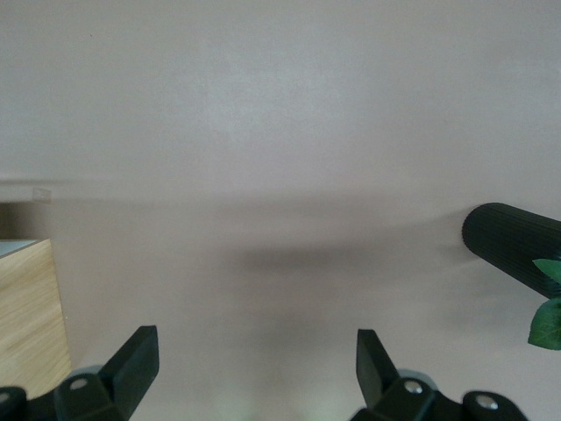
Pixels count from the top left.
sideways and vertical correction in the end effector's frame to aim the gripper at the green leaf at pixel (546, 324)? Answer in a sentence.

It's 28.3 cm to the right and 7.6 cm down in the gripper's frame.

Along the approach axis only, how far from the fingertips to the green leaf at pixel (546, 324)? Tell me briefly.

The green leaf at pixel (546, 324): 17.0 cm.

